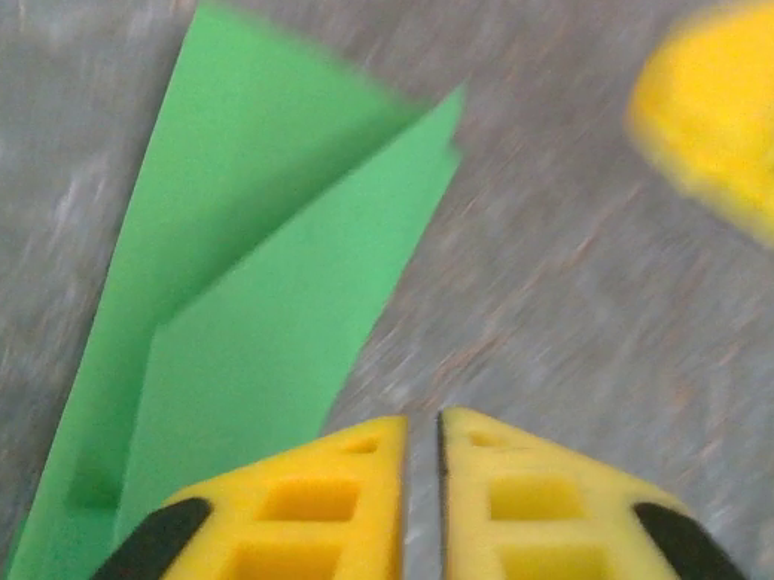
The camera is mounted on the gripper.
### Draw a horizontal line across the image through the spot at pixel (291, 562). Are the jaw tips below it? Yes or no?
no

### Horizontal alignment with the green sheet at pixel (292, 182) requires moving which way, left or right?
left

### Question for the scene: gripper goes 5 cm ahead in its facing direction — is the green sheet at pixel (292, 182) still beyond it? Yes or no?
yes

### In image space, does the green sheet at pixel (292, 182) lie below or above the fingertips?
above

